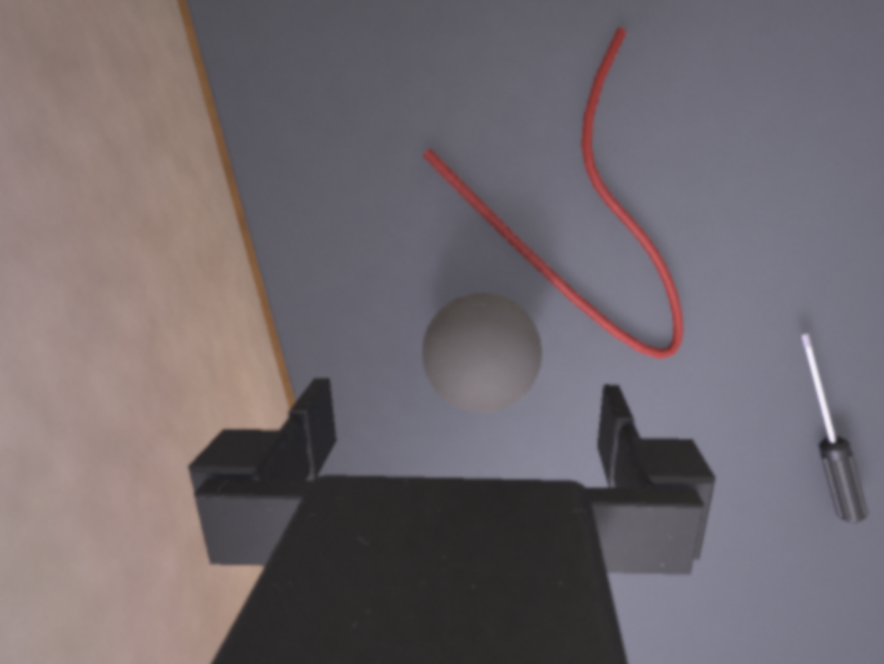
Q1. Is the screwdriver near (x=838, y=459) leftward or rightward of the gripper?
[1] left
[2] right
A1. [2]

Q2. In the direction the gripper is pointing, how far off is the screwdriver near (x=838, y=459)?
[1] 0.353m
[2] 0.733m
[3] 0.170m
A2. [3]

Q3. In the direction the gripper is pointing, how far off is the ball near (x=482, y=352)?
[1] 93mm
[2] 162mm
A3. [1]

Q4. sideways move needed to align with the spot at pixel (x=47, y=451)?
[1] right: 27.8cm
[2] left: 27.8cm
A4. [2]

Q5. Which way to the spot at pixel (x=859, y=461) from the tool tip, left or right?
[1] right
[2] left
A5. [1]

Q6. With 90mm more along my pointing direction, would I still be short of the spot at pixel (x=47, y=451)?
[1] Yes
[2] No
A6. [1]

